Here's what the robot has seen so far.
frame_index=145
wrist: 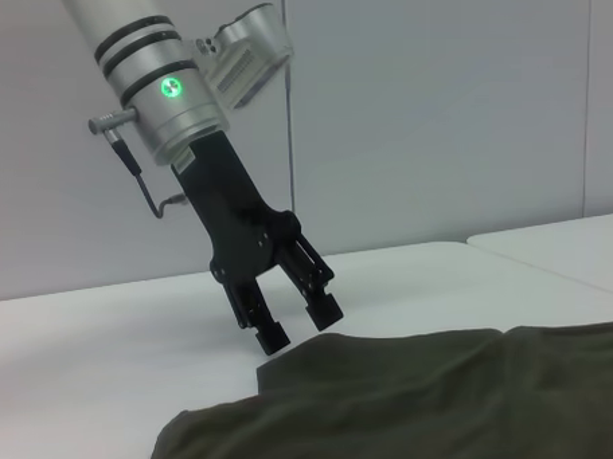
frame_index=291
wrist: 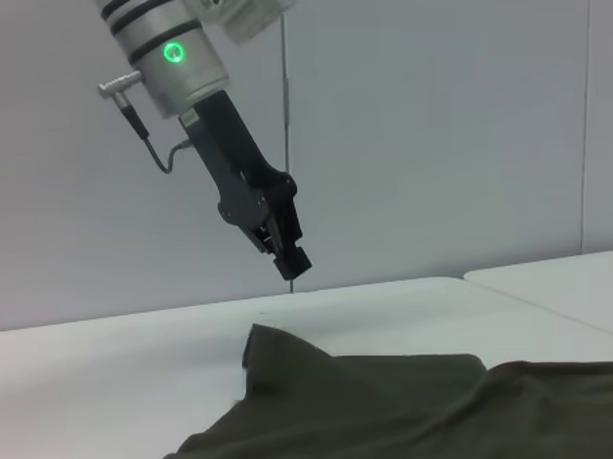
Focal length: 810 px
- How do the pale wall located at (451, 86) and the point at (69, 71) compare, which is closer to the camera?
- The point at (69, 71)
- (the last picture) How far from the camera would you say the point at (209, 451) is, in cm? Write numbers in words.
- Forty-seven centimetres
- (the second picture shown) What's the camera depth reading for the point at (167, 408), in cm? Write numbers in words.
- Fifty-eight centimetres
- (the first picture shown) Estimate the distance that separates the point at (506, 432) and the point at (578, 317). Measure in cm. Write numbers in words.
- Twenty-four centimetres
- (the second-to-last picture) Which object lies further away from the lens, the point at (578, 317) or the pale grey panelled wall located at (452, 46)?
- The pale grey panelled wall located at (452, 46)
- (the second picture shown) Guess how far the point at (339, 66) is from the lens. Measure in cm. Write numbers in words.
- Eighty-six centimetres
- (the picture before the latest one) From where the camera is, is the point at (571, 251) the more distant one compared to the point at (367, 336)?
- Yes
